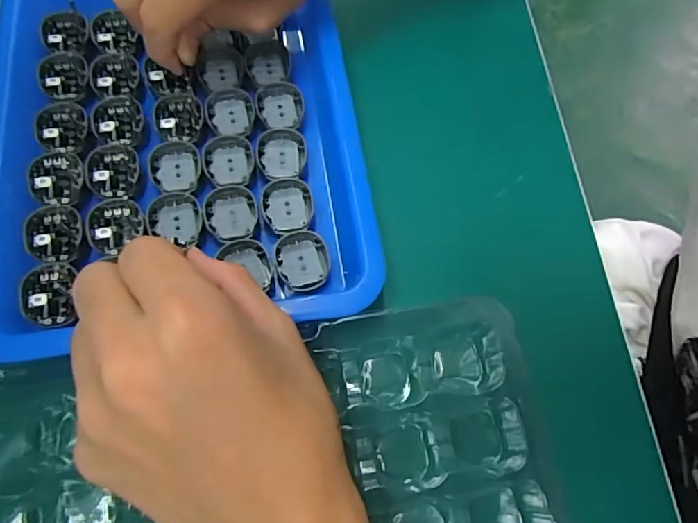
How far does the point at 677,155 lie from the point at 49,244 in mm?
1368

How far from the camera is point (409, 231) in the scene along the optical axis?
26.9 centimetres

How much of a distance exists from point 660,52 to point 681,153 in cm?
33.9

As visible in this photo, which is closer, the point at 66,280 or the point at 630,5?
the point at 66,280

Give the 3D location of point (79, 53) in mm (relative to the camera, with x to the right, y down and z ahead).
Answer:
(-146, -113, 279)

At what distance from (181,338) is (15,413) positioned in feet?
0.430

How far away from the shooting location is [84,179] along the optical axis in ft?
0.817

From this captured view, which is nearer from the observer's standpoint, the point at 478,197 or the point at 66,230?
the point at 66,230

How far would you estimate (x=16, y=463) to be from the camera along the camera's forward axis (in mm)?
211

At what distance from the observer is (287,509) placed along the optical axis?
0.151 meters

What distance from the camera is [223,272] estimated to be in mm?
197

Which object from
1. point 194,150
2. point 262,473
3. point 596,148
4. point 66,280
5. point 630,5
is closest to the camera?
point 262,473

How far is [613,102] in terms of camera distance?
1.298 meters

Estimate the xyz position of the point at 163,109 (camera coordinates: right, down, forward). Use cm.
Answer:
(-9.6, -7.9, 26.7)

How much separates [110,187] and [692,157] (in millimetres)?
1343

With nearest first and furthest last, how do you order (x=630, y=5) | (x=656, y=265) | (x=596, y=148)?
(x=656, y=265) → (x=596, y=148) → (x=630, y=5)

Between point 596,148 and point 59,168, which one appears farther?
point 596,148

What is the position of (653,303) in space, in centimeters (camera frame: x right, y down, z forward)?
(19.8, 2.7, 33.5)

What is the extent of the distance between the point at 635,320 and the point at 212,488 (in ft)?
0.928

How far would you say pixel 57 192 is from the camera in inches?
9.67

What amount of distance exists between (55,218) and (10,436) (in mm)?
97

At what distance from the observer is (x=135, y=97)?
271 millimetres

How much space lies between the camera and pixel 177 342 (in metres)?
0.143
